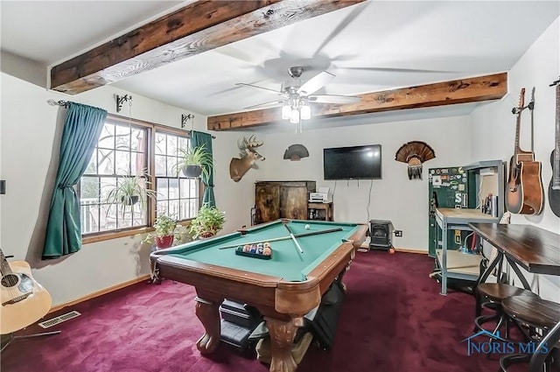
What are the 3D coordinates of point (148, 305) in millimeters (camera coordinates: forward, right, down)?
(2895, -1457, 1326)

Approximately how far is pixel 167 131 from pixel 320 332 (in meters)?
3.58

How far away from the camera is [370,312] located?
273 cm

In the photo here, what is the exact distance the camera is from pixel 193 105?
4191mm

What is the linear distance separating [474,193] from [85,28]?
550 centimetres

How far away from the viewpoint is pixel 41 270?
2732 millimetres

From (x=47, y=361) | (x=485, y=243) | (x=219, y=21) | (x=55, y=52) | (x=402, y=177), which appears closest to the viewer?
(x=219, y=21)

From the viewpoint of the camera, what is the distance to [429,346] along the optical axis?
2.15 m

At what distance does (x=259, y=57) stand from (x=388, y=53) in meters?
1.23

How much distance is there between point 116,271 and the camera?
339 centimetres

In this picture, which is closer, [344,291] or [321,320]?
[321,320]

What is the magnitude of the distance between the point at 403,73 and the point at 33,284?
416cm

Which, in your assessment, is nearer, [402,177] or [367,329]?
[367,329]

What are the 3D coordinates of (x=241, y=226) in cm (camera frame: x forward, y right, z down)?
(580, -84, 89)

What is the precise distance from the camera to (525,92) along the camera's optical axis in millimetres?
2486

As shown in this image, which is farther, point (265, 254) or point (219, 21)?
point (265, 254)

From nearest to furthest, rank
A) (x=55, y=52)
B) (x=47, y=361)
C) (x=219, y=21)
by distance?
(x=219, y=21)
(x=47, y=361)
(x=55, y=52)

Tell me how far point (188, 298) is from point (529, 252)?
10.2 feet

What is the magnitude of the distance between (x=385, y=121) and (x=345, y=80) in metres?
2.30

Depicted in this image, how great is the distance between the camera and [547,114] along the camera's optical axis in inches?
83.8

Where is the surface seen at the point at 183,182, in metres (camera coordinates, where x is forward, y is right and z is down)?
(4.48, -1.65, -0.06)

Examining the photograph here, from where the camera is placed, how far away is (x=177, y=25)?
6.06ft

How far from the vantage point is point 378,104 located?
139 inches
